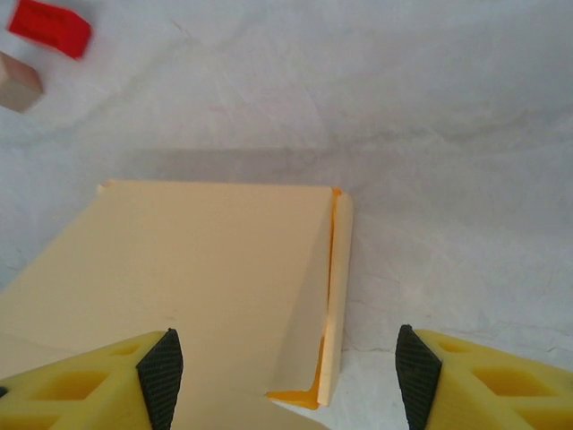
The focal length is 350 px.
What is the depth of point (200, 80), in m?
0.25
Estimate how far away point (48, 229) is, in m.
0.28
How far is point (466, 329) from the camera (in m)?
0.18
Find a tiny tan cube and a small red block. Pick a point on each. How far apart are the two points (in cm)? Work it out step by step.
Tiny tan cube: pixel (21, 84), depth ≈ 28.2 cm
Small red block: pixel (56, 27), depth ≈ 27.2 cm
Offset across the image ≈ 5.4 cm
Depth offset = 28.2 − 27.2 = 1.0 cm
Total distance = √(offset across the image² + depth offset²) = √(5.4² + 1.0²) = 5.5 cm
